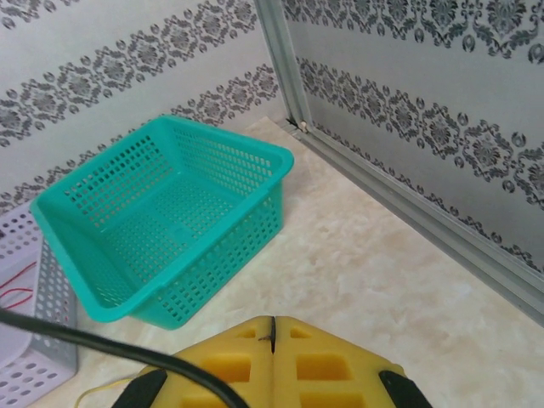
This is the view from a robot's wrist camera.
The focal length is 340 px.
Is the camera more than 50 in away from the empty green basket seen at (170, 212)?
Nope

Need the camera-distance difference: the surface at (21, 87) minus the surface at (211, 346). Give it in inches.
Seen from the camera, the surface at (21, 87) lies further off than the surface at (211, 346) by about 16.9 in.

Is the surface at (349, 205) or is the surface at (495, 257) the farther one from the camera?
Between the surface at (349, 205) and the surface at (495, 257), the greater distance from the camera belongs to the surface at (349, 205).

What depth does the camera see the surface at (193, 139) at, in inches?
The surface at (193, 139) appears at a camera distance of 21.1 in.

The surface at (412, 31) closer than the surface at (59, 219)?
Yep

